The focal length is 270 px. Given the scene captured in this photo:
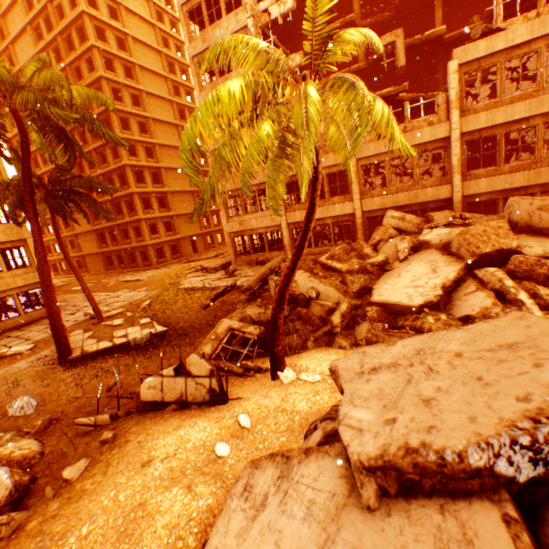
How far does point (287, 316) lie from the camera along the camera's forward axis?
9.01 m

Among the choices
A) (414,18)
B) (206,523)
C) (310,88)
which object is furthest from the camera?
(414,18)

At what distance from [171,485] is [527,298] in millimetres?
9150

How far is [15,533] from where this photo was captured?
4141mm

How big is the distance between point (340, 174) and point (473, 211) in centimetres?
1049

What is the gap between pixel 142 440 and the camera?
5211 millimetres

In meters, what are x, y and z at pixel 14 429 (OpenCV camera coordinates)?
(-6.59, 3.92, 6.95)

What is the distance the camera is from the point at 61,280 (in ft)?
133

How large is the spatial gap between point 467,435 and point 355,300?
8.55m

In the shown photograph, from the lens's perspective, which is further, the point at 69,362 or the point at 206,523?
the point at 69,362

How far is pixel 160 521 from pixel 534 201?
13.3 meters

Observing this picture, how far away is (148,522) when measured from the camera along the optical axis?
3.58 m

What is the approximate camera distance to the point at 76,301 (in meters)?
23.7

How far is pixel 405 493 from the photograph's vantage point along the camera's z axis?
242 centimetres

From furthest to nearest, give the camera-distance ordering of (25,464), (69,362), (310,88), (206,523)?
1. (69,362)
2. (25,464)
3. (310,88)
4. (206,523)

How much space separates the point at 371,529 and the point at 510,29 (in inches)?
725

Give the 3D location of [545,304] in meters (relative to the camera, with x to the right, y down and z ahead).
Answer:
(7.08, 0.77, 7.18)

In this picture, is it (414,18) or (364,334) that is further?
(414,18)

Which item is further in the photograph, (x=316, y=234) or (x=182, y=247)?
(x=182, y=247)

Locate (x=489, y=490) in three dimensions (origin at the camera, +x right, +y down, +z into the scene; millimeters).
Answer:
(1715, 1722, 2191)

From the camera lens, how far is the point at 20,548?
3873mm

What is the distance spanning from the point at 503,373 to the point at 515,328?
34.2 inches

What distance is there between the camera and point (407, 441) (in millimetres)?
2561
